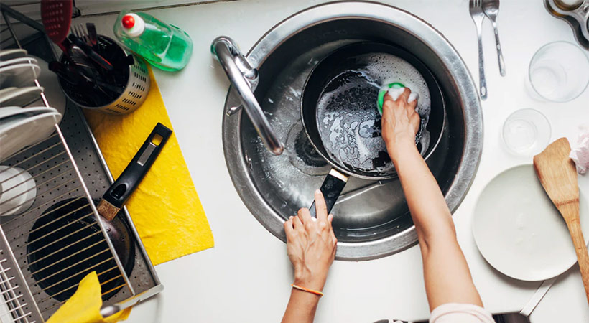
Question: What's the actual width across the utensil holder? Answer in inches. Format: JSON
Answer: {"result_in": 4.9}

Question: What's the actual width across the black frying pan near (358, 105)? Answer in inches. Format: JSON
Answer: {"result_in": 11.3}

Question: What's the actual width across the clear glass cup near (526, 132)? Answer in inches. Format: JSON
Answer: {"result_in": 3.2}

